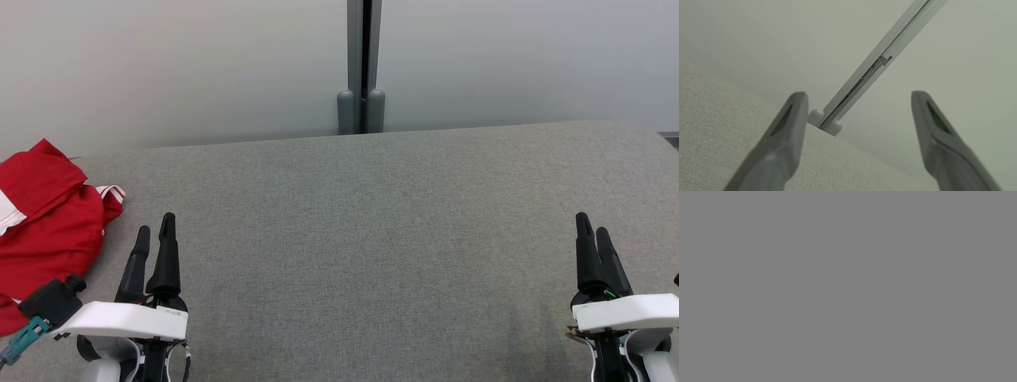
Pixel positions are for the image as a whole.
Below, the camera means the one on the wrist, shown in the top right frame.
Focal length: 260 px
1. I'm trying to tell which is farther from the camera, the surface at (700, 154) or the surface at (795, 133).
The surface at (700, 154).
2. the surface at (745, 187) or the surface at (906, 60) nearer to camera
The surface at (745, 187).
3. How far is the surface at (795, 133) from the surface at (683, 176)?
21.7 centimetres.
